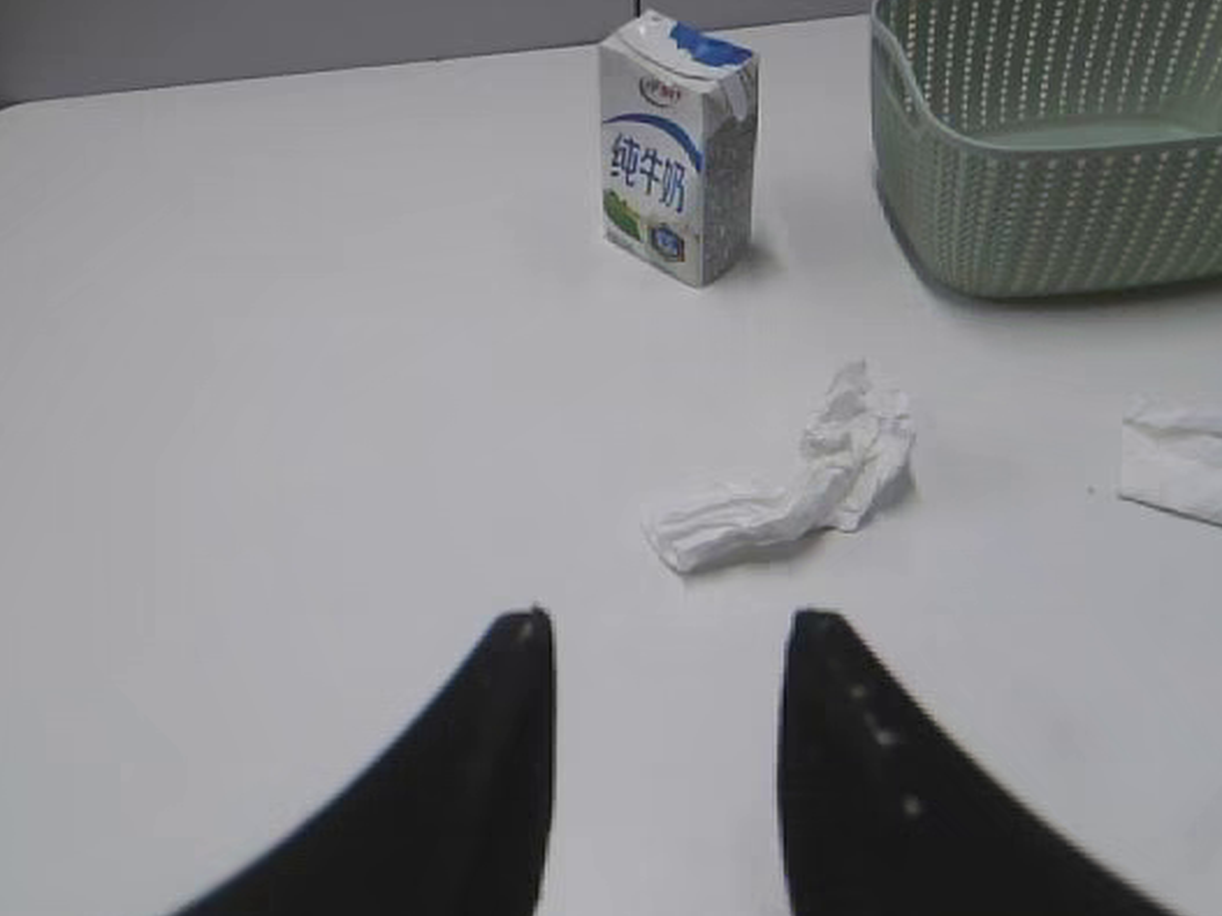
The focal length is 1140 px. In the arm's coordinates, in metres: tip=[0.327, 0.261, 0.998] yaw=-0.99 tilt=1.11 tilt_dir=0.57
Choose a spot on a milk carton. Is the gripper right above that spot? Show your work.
Milk carton: pixel (678, 91)
Where the gripper would land: below the picture
Error right in the picture ≈ 0.013 m
Error up in the picture ≈ 0.347 m
Picture right, in the arm's axes = (cos(yaw), sin(yaw)) = (cos(-0.99), sin(-0.99)) = (0.549, -0.836)
Picture up, in the arm's axes = (-sin(yaw), cos(yaw)) = (0.836, 0.549)
Move = error right * picture right + error up * picture up = 0.013 * (0.549, -0.836) + 0.347 * (0.836, 0.549) = (0.297, 0.180) m
New position = tip + move = (0.327, 0.261) + (0.297, 0.180) = (0.624, 0.441) m
Distance to move = sqrt(0.297^2 + 0.180^2) = 0.347 m
Lined up (within 0.02 m)? 0.347 >= 0.02, so no
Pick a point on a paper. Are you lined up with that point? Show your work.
Paper: pixel (859, 434)
Where the gripper would land: below the picture
Error right in the picture ≈ 0.085 m
Error up in the picture ≈ 0.230 m
Picture right, in the arm's axes = (cos(yaw), sin(yaw)) = (cos(-0.99), sin(-0.99)) = (0.549, -0.836)
Picture up, in the arm's axes = (-sin(yaw), cos(yaw)) = (0.836, 0.549)
Move = error right * picture right + error up * picture up = 0.085 * (0.549, -0.836) + 0.230 * (0.836, 0.549) = (0.239, 0.055) m
New position = tip + move = (0.327, 0.261) + (0.239, 0.055) = (0.566, 0.316) m
Distance to move = sqrt(0.239^2 + 0.055^2) = 0.245 m
Lined up (within 0.02 m)? 0.245 >= 0.02, so no
